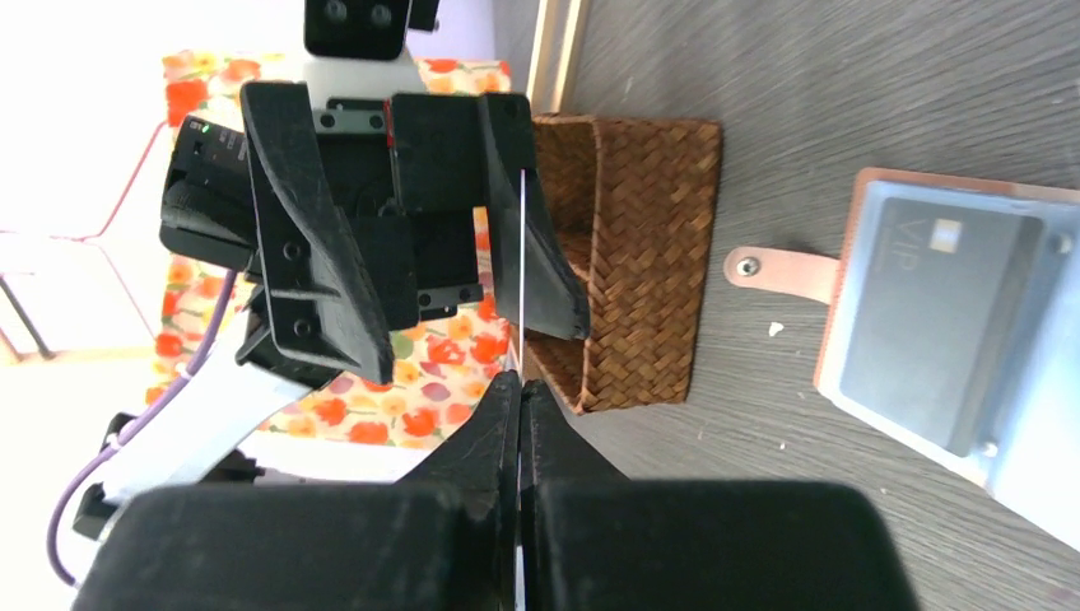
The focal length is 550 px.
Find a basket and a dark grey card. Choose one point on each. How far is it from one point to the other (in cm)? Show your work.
Basket: pixel (650, 256), depth ≈ 33.1 cm
Dark grey card: pixel (937, 318), depth ≈ 19.4 cm
Offset across the image ≈ 8.2 cm
Depth offset = 33.1 − 19.4 = 13.7 cm
Distance = √(offset across the image² + depth offset²) = √(8.2² + 13.7²) = 16.0 cm
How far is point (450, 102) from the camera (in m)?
0.240
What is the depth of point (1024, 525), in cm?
18.3
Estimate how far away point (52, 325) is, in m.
0.850
